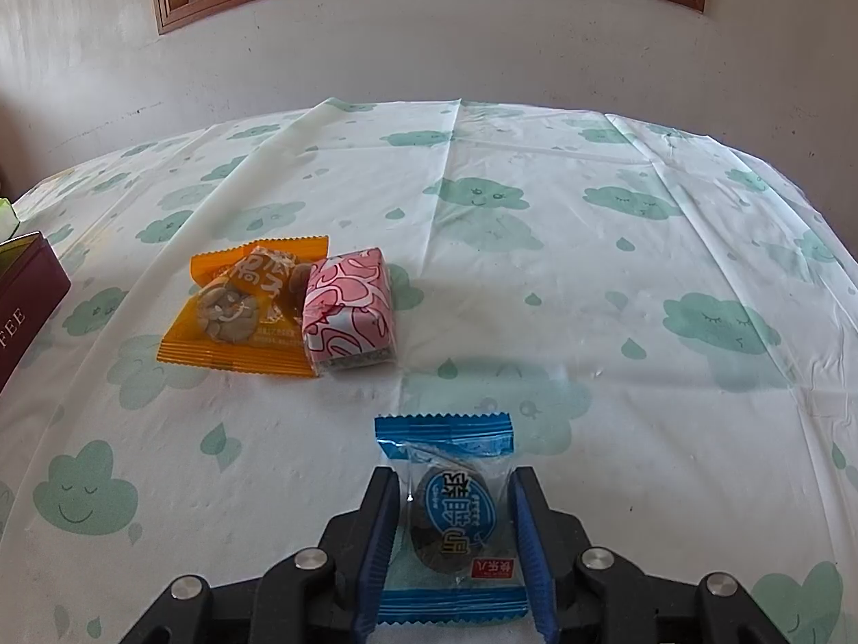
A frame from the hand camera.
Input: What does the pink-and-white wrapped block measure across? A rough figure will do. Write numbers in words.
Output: three centimetres
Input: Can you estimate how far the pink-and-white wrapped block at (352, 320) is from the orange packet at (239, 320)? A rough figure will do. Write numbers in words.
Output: five centimetres
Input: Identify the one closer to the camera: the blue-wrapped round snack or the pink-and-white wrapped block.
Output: the blue-wrapped round snack
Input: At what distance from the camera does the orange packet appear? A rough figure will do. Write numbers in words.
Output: fifteen centimetres
